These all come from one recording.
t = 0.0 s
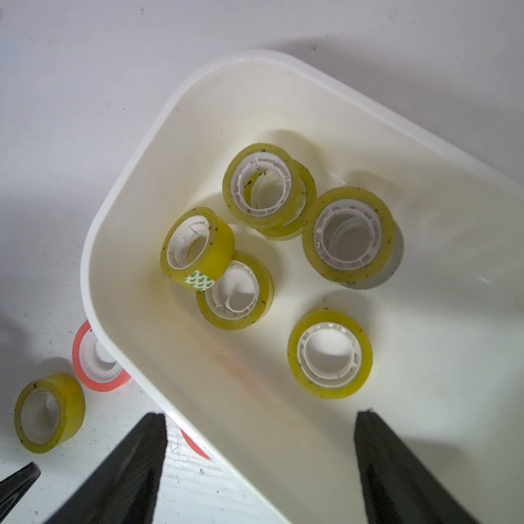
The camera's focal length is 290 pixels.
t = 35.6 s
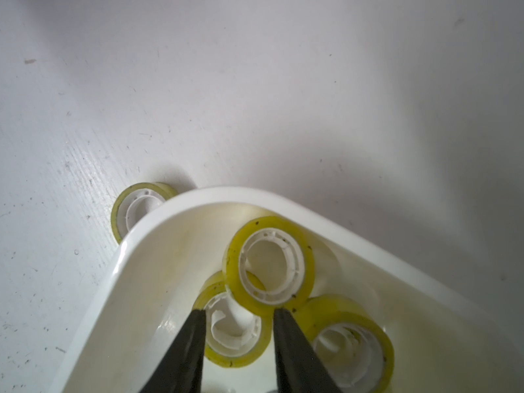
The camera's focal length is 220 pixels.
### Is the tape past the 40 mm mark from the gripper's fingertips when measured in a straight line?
yes

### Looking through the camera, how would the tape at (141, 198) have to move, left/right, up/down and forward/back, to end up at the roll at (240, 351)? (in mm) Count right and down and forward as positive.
[61, 84, -7]

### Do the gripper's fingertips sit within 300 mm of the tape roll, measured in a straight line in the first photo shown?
yes

